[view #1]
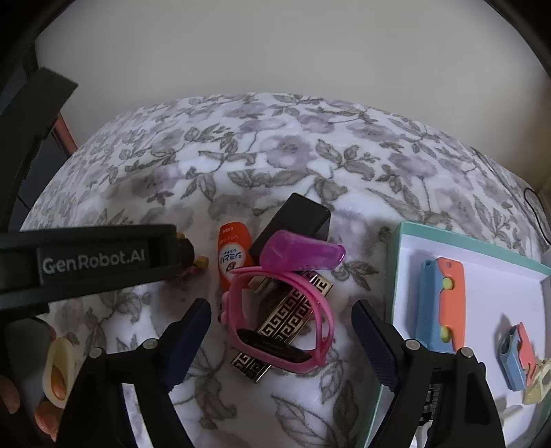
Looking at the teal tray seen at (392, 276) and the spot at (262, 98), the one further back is the spot at (262, 98).
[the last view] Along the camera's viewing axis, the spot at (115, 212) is 20 cm out.
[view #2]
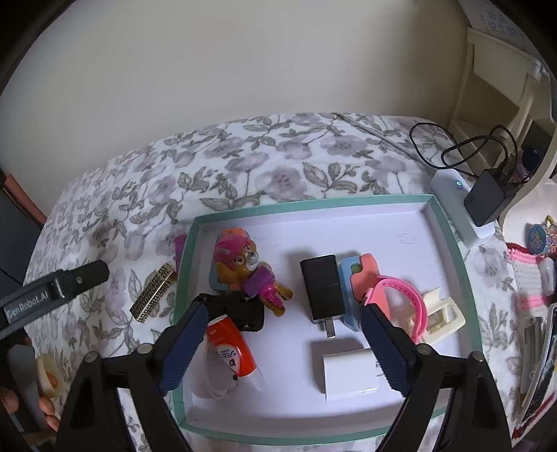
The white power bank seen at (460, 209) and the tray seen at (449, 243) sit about 6 cm from each other.
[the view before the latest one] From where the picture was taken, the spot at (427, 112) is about 27 cm away.
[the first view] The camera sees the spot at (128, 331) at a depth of 13 cm.
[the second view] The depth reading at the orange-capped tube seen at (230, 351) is 15 cm.
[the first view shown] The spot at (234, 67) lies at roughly 33 cm from the camera.
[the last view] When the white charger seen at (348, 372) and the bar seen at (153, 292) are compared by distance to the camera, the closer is the white charger.
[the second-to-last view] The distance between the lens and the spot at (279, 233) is 9 cm.
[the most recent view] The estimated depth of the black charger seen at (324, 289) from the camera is 16 cm.
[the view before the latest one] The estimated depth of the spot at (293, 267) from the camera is 10 cm.
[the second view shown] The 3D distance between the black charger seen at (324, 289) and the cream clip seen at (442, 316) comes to 13 cm.
